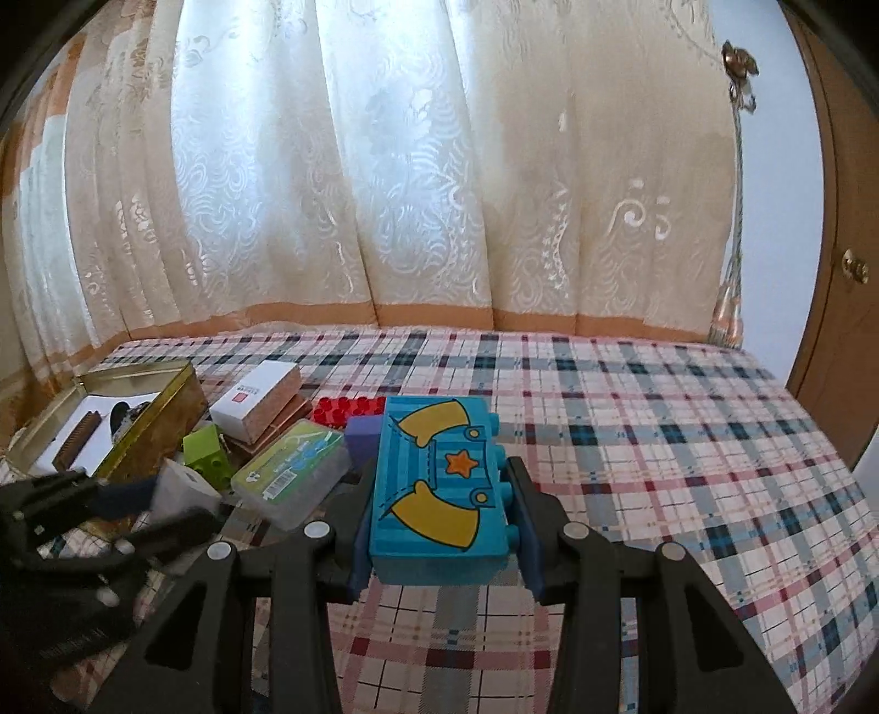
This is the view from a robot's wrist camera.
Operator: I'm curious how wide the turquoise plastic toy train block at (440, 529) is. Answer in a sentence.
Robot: The physical width of the turquoise plastic toy train block at (440, 529) comes out to 0.042 m.
